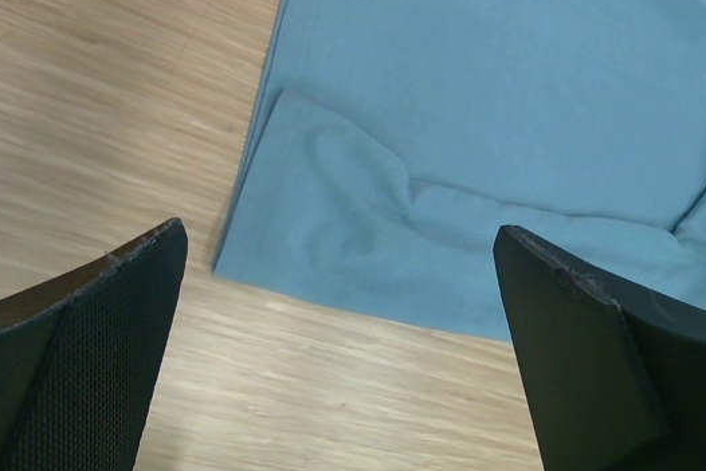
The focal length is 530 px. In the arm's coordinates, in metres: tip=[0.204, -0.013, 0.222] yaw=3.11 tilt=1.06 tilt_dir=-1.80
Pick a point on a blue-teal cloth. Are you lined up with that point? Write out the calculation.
Blue-teal cloth: at (482, 67)
Going straight down, the gripper lands at: (240, 240)
Error right in the picture ≈ 0.190 m
Error up in the picture ≈ 0.139 m
Picture right, in the arm's axes = (cos(yaw), sin(yaw)) = (cos(3.11), sin(3.11)) = (-1.000, 0.032)
Picture up, in the arm's axes = (-sin(yaw), cos(yaw)) = (-0.032, -1.000)
Move = error right × picture right + error up × picture up = 0.190 × (-1.000, 0.032) + 0.139 × (-0.032, -1.000) = (-0.194, -0.133) m
New position = tip + move = (0.204, -0.013) + (-0.194, -0.133) = (0.010, -0.146) m
Distance to move = √((-0.194)² + (-0.133)²) = 0.235 m
Lined up (within 0.02 m)? 0.235 ≥ 0.02, so no
